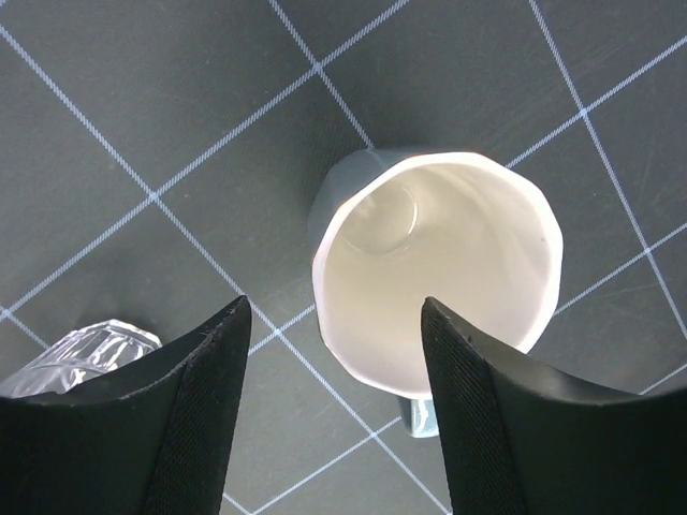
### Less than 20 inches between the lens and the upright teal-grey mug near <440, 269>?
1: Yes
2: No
1

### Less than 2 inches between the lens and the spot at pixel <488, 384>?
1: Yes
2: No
2

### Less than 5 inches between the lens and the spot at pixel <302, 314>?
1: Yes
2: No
2

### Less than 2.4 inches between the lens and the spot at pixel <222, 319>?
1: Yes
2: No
2

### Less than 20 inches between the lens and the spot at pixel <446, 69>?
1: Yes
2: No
1

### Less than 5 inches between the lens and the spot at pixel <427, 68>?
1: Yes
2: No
2

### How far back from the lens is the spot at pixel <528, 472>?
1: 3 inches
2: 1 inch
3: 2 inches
1

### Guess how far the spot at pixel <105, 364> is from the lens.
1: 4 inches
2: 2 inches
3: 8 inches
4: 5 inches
3

